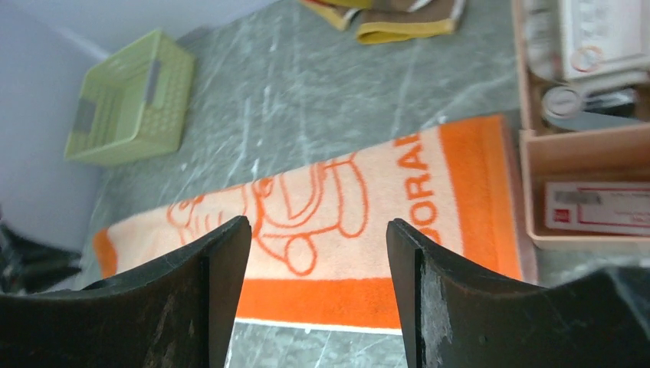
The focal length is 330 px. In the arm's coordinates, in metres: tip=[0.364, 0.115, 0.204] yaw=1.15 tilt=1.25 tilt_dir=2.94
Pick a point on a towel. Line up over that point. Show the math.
Towel: at (436, 178)
Spot straight below the gripper: (441, 258)
Error right in the picture ≈ 0.007 m
Error up in the picture ≈ 0.072 m
Picture right, in the arm's axes = (cos(yaw), sin(yaw)) = (cos(1.15), sin(1.15)) = (0.408, 0.913)
Picture up, in the arm's axes = (-sin(yaw), cos(yaw)) = (-0.913, 0.408)
Move = error right * picture right + error up * picture up = 0.007 * (0.408, 0.913) + 0.072 * (-0.913, 0.408) = (-0.063, 0.036) m
Goal = tip + move = (0.364, 0.115) + (-0.063, 0.036) = (0.301, 0.151) m
Distance to move = sqrt((-0.063)^2 + 0.036^2) = 0.073 m
Lined up to begin with (within 0.02 m)? 0.073 >= 0.02, so no
